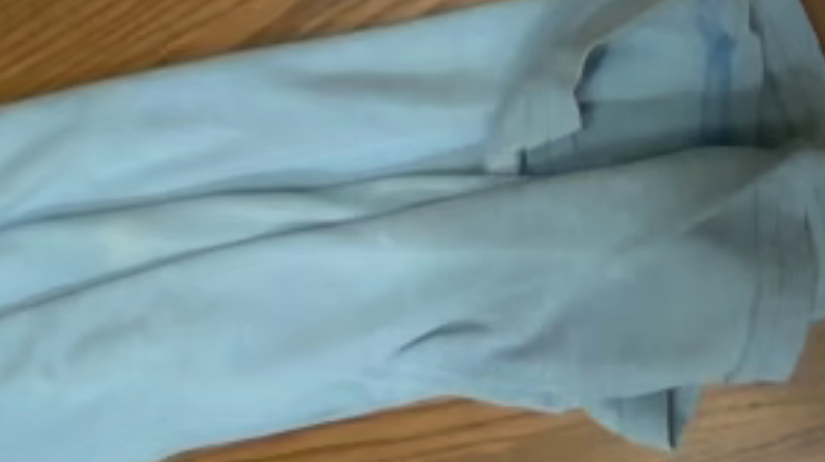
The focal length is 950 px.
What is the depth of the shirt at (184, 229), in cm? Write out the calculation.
Physical size ~ 14.6 cm
Edge pixels: (152, 70), (228, 439)
Size in the image = sqrt((228 - 152)**2 + (439 - 70)**2) = 377 px
Depth = focal length * physical size / size in the image = 950 * 14.6 / 377 = 36.8 cm
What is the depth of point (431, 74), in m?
0.30
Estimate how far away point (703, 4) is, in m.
0.27
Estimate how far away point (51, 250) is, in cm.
38.0
